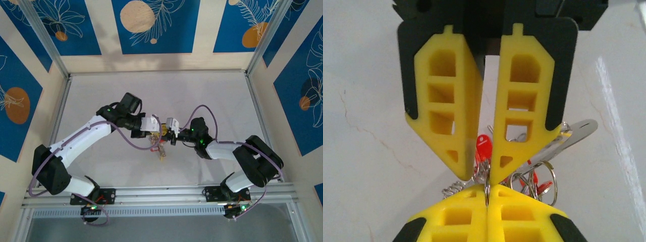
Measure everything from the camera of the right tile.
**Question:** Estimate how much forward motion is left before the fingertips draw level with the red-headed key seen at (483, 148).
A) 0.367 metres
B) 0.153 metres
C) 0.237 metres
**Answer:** B

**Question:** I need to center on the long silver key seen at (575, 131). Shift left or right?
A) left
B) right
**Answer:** B

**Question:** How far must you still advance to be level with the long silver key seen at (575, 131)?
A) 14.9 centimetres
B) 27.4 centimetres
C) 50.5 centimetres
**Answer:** A

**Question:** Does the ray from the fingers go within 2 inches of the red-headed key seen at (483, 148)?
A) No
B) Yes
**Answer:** A

